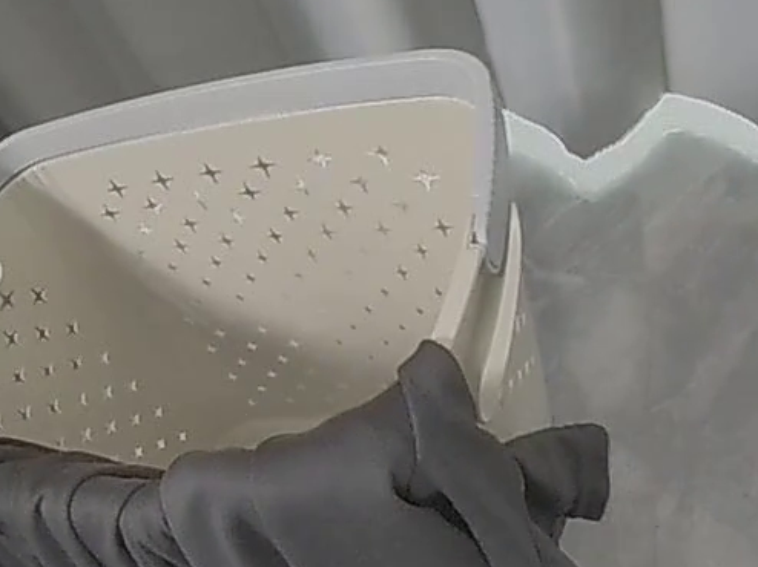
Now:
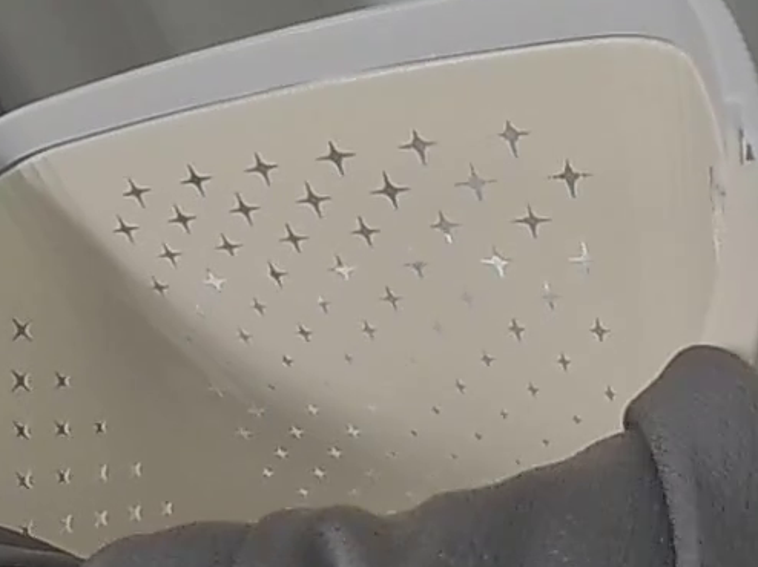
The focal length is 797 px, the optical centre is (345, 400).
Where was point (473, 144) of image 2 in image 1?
[355, 158]
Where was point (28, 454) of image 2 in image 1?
[55, 387]
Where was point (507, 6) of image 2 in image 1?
[366, 75]
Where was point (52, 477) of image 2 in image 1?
[74, 401]
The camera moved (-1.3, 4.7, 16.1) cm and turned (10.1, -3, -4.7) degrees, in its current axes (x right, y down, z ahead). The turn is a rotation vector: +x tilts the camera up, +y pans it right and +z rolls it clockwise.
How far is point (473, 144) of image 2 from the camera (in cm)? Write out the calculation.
Same point in image 1: (355, 158)
Lens distortion: too large to triangulate
Depth: about 31.9 cm
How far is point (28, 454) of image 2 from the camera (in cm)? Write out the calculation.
Same point in image 1: (55, 387)
Lens distortion: too large to triangulate
Depth: about 43.1 cm
